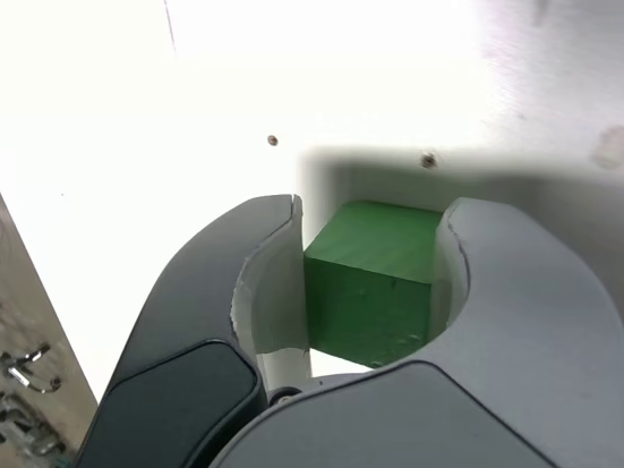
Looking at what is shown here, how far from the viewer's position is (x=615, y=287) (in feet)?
0.46

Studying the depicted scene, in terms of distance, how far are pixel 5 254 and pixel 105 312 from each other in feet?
6.64

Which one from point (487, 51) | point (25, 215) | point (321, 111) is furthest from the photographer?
point (25, 215)

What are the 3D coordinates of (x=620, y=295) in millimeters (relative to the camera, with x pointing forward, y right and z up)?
(142, 99, -20)

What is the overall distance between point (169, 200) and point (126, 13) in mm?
80

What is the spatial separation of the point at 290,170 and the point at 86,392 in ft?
8.61

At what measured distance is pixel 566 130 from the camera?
125mm

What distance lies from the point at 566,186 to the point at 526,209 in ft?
0.04

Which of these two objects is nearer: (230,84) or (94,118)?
(230,84)

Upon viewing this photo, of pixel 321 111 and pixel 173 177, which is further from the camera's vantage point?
pixel 173 177

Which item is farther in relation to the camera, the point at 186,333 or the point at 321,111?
the point at 321,111

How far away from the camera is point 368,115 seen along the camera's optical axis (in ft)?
0.48

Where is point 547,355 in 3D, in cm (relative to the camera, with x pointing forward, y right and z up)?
(6.2, 3.3, -1.7)

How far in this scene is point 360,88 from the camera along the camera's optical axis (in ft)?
0.47

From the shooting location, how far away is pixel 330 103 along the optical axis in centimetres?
14.9

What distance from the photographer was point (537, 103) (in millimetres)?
124

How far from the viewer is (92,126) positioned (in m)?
0.20

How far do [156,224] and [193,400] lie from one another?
0.17 m

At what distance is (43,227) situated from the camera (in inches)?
10.58

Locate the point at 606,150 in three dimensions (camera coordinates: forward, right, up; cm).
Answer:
(12.3, 8.1, 2.3)

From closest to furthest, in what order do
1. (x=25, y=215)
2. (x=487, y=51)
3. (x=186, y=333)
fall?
1. (x=186, y=333)
2. (x=487, y=51)
3. (x=25, y=215)

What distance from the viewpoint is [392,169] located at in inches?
6.00

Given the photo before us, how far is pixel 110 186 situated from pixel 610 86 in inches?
8.20
